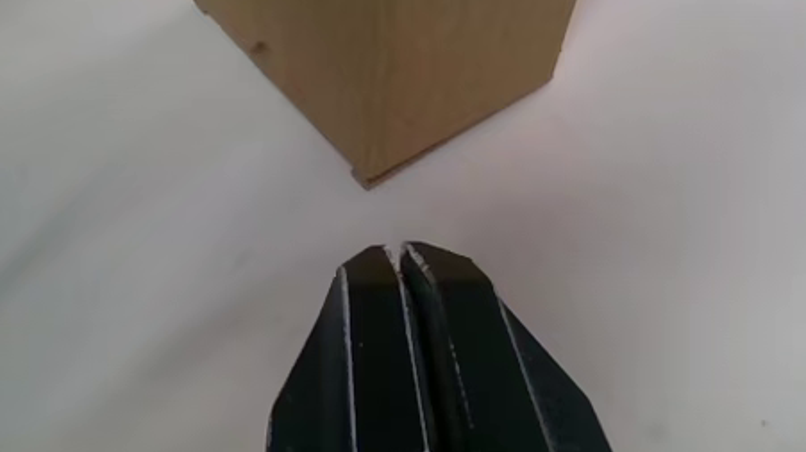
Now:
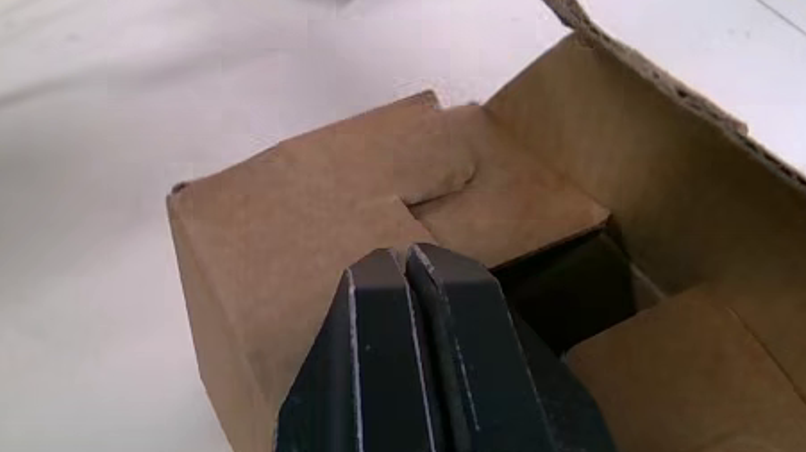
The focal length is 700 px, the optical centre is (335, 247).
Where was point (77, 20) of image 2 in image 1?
out of view
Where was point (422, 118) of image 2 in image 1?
out of view
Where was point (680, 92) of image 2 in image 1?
out of view
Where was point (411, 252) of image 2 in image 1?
on the gripper
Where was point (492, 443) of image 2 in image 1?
on the gripper
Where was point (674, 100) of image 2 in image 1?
out of view
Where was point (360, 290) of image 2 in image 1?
on the gripper
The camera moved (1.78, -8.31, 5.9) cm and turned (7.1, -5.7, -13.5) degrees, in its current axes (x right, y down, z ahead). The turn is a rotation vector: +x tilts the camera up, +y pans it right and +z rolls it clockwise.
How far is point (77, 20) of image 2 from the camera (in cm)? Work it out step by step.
In image 1: out of view, so can't triangulate
Estimated depth: about 25.4 cm
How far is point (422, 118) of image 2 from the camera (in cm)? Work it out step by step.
In image 1: out of view, so can't triangulate
Estimated depth: about 13.2 cm
